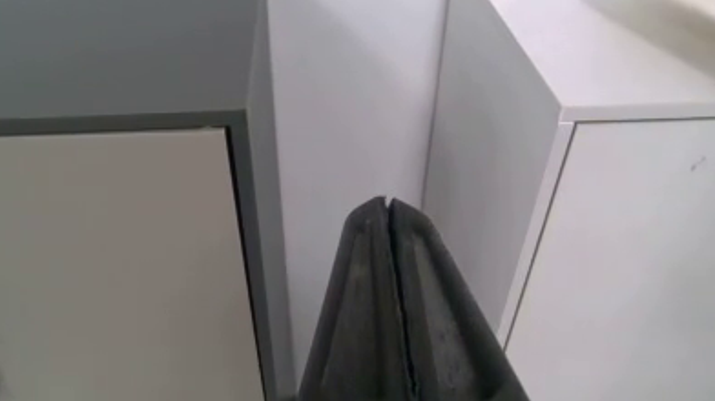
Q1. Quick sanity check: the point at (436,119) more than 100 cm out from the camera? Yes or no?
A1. no

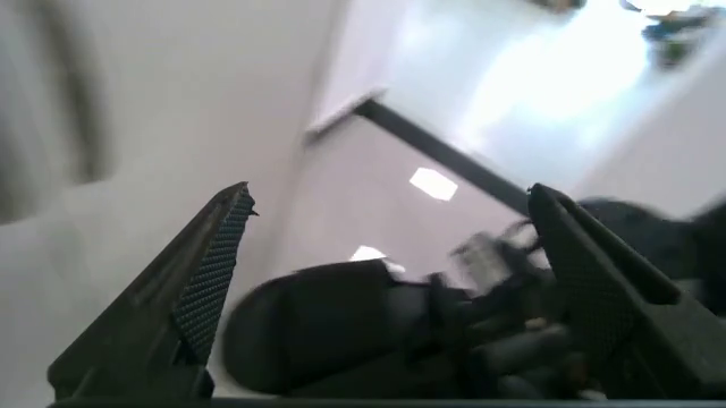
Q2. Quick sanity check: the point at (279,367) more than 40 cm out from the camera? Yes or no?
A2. no

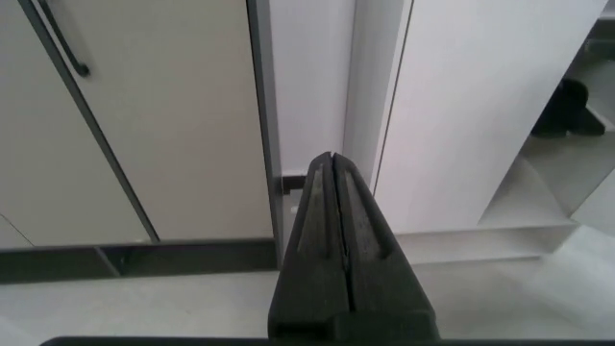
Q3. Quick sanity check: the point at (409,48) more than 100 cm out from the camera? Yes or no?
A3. no

